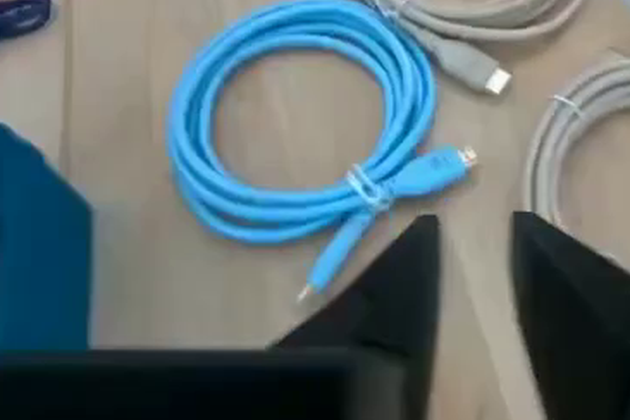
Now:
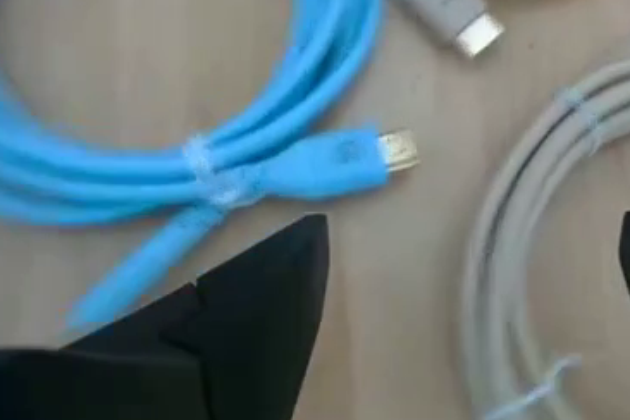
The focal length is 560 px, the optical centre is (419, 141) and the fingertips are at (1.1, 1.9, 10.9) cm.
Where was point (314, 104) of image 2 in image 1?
[410, 142]
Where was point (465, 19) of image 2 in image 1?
[487, 74]
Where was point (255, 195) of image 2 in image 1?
[391, 197]
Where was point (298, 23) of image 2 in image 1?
[389, 102]
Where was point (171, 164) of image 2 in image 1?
[340, 188]
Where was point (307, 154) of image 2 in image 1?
[415, 167]
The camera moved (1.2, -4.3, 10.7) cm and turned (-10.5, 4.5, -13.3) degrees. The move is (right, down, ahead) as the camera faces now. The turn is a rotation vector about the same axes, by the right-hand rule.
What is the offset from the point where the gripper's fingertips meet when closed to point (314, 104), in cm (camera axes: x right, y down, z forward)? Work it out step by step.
In image 1: (410, 142)
Lens distortion: small
Without the rotation = (410, 142) rotated by (10.5, -4.5, 13.3) degrees = (378, 32)
Disparity in y = 32 - 104 = -72 px
Pixels from centre = 32 - 141 = -109 px
Depth = (focal length * move down - pixels from centre * move ahead) / disparity = (560 * (-4.3) - (-109) * 10.7) / (-72) = (-2408 - (-1166.3)) / (-72) = -1241.7 / (-72) = 17.2 cm
Right of the camera = (x - centre x) * depth / focal length = (314 - 419) * 17.2 / 560 = -3.2 cm
Down from the camera = (y - centre y) * depth / focal length = (104 - 141) * 17.2 / 560 = -1.1 cm
From the fingertips = (right, down, depth) - fingertips = (-3.2, -1.1, 17.2) - (1.1, 1.9, 10.9) = (-4.3, -3.0, 6.3) cm
Between the fingers? no
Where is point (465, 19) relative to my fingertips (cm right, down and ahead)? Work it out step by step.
In image 1: (487, 74)
Lens distortion: small
Without the rotation = (487, 74) rotated by (10.5, -4.5, 13.3) degrees = (471, -19)
Disparity in y = -19 - 19 = -38 px
Pixels from centre = -19 - 141 = -160 px
Depth = (focal length * move down - pixels from centre * move ahead) / disparity = (560 * (-4.3) - (-160) * 10.7) / (-38) = (-2408 - (-1712)) / (-38) = -696 / (-38) = 18.3 cm
Right of the camera = (x - centre x) * depth / focal length = (465 - 419) * 18.3 / 560 = 1.5 cm
Down from the camera = (y - centre y) * depth / focal length = (19 - 141) * 18.3 / 560 = -4.0 cm
From the fingertips = (right, down, depth) - fingertips = (1.5, -4.0, 18.3) - (1.1, 1.9, 10.9) = (0.4, -5.9, 7.4) cm
Between the fingers? no
